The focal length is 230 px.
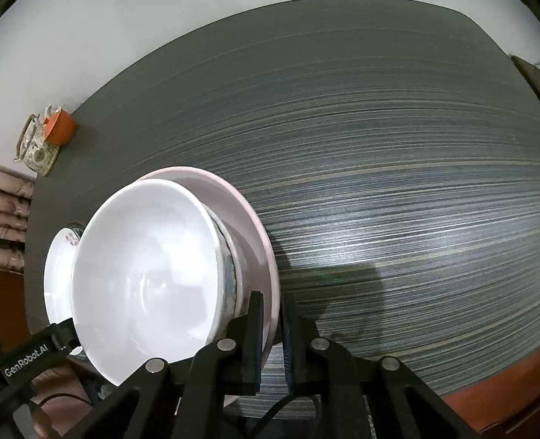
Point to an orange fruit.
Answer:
[60, 127]

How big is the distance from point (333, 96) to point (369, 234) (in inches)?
5.14

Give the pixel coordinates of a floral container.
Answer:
(37, 150)

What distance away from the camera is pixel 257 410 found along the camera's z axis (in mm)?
136

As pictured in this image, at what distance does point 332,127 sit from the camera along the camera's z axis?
17.8cm

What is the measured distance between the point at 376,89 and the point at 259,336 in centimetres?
22.2

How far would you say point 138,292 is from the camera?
0.132 m

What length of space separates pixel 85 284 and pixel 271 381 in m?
0.146

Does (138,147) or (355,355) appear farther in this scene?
(138,147)

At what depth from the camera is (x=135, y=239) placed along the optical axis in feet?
0.417

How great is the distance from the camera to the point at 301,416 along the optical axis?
128mm

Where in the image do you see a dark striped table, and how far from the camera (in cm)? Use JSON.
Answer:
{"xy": [400, 180], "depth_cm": 15.2}

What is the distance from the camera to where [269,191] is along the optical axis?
17.7 cm

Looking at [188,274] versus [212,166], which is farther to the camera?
[212,166]

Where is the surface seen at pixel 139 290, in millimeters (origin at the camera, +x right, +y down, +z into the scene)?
(-88, 46, 132)

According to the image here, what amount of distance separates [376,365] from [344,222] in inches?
4.23

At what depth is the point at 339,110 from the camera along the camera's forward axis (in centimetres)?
18.1

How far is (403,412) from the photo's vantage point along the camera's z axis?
0.038m

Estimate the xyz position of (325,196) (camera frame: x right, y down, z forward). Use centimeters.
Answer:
(4.0, -1.7, 16.4)

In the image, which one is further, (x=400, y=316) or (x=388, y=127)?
(x=388, y=127)
